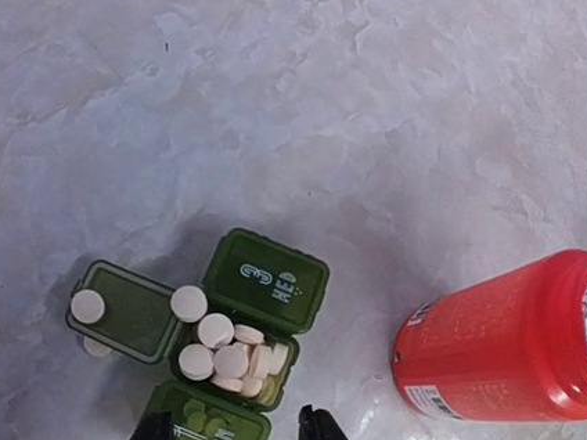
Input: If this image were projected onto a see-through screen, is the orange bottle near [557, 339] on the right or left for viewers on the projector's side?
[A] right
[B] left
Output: [A]
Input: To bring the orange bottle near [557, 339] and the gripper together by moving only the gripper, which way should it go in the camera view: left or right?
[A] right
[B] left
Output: [A]
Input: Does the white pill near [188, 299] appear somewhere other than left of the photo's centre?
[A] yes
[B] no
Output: [B]
